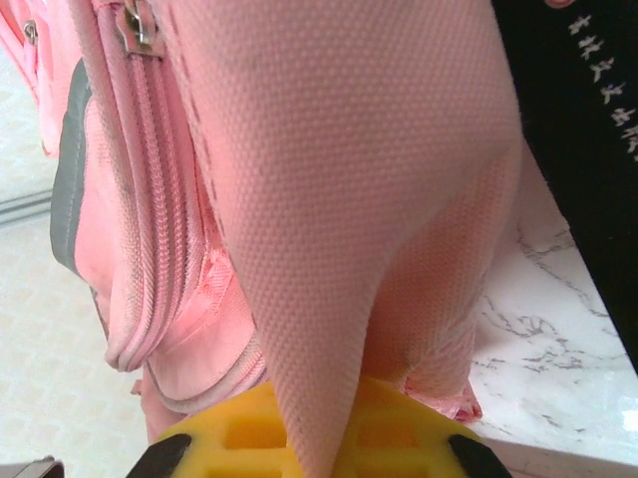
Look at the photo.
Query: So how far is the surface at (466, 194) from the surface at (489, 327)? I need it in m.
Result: 0.072m
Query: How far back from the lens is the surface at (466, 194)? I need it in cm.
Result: 6.1cm
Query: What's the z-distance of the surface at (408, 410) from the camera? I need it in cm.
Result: 7.0cm
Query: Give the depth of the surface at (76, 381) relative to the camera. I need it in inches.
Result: 26.2in
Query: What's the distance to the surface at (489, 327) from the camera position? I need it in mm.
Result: 118mm
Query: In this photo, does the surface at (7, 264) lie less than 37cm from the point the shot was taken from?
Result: no
